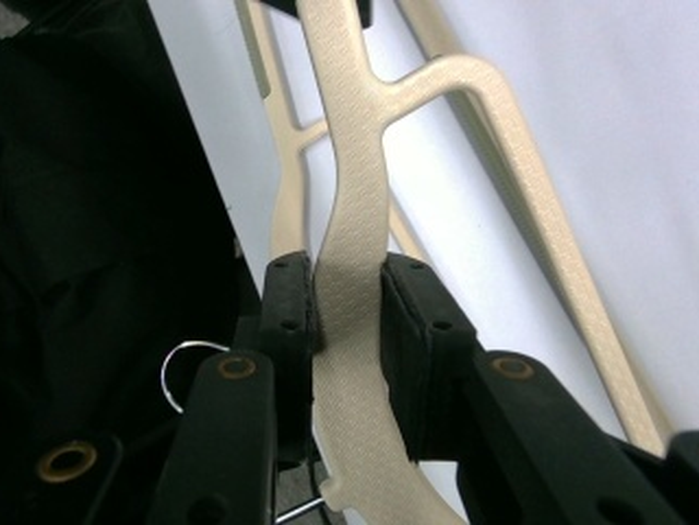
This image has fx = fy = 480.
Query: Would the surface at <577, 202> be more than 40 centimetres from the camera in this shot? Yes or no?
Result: No.
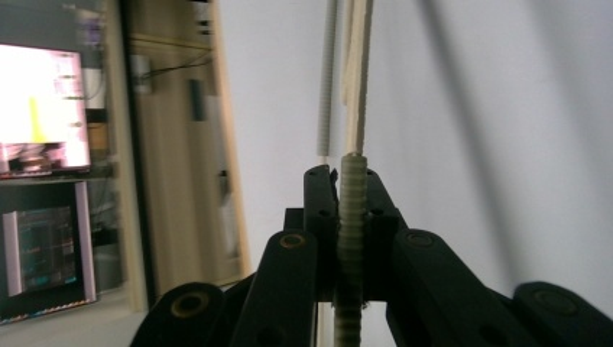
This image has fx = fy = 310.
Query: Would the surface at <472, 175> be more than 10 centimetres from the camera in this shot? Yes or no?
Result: Yes.
